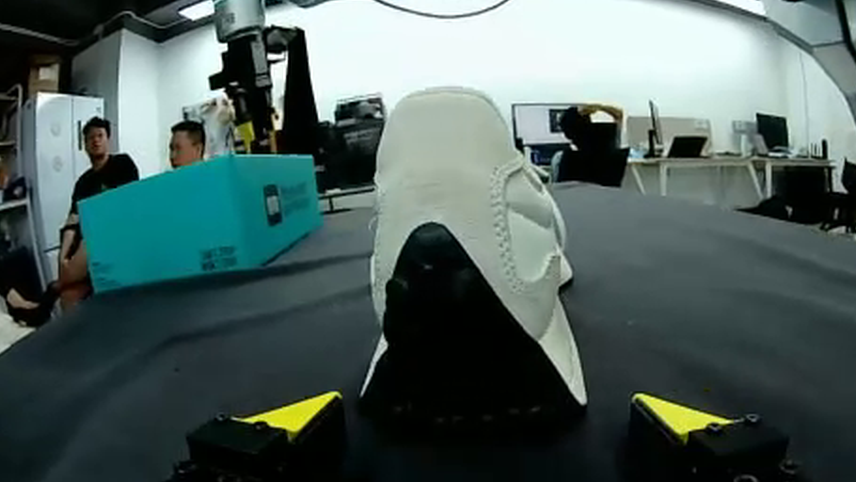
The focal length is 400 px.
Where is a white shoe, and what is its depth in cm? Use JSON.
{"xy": [469, 268], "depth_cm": 11.4}
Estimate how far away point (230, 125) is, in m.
2.80
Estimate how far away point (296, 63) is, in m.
2.05
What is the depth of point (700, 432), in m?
0.07
